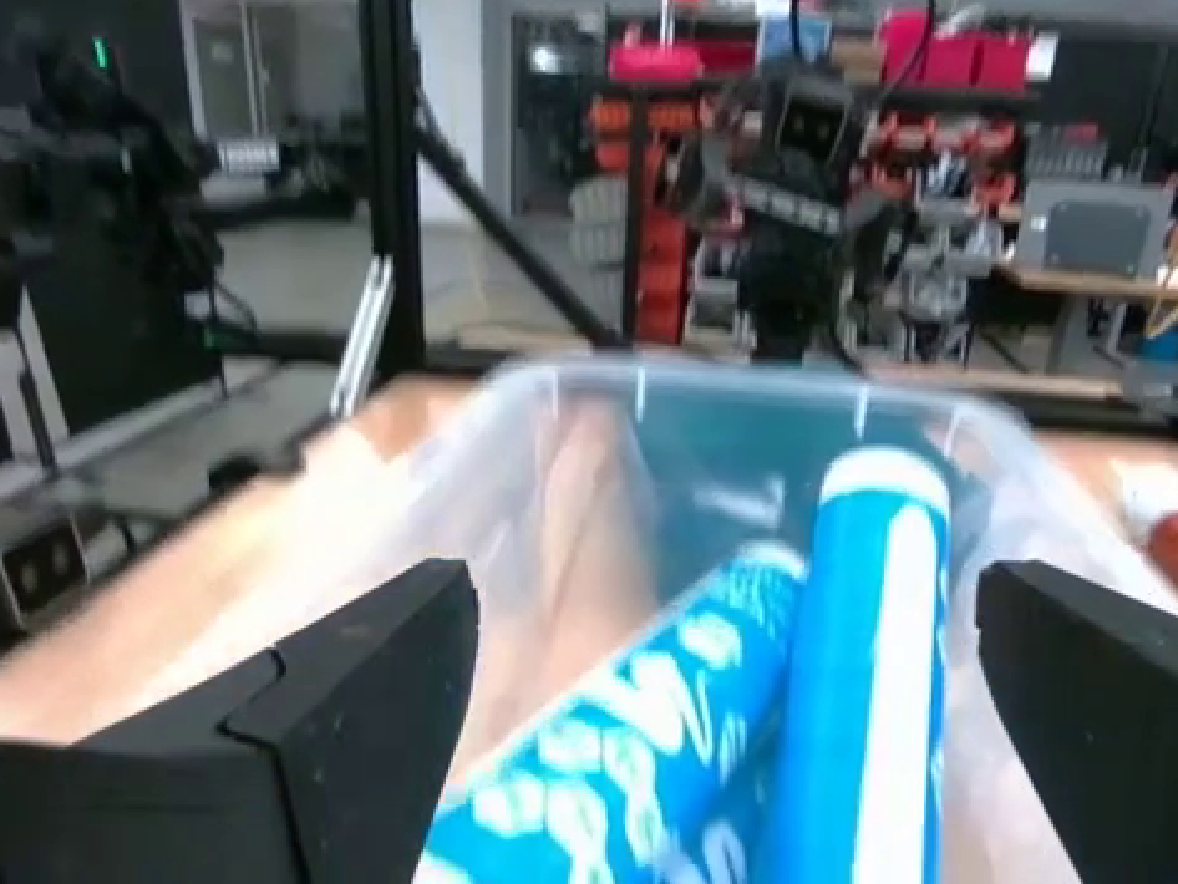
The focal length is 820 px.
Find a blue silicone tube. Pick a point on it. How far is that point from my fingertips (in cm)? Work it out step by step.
Where the fingertips would meet: pixel (723, 579), depth ≈ 10.9 cm
Blue silicone tube: pixel (852, 820), depth ≈ 18.1 cm
Ahead = object depth − fingertip depth = 18.1 − 10.9 = 7.2 cm
Right of the fingertips ≈ 3.6 cm
Down from the fingertips ≈ 6.7 cm
Straight-line distance = √(ahead² + right² + down²) = √(7.2² + 3.6² + 6.7²) = 10.5 cm
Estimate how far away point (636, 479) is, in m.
0.345
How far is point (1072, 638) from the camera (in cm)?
8.4
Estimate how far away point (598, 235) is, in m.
2.713
